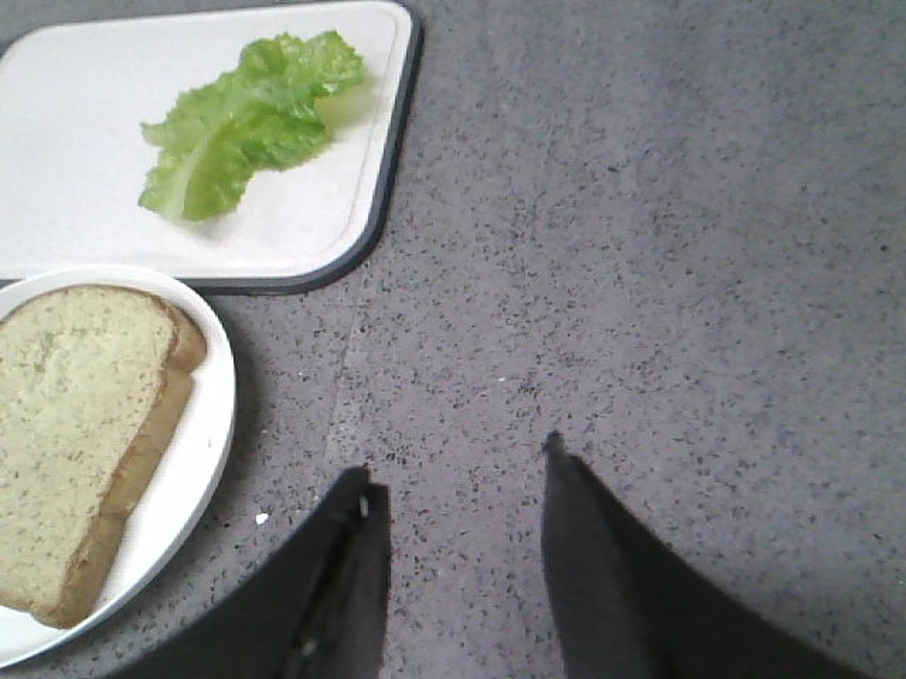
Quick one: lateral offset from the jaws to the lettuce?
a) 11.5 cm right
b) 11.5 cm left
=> b)
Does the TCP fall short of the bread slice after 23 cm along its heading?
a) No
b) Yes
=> a)
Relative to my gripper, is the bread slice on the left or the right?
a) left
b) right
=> a)
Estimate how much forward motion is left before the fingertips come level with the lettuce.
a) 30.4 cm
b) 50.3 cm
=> a)
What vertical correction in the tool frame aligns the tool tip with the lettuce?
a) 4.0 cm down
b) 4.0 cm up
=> b)
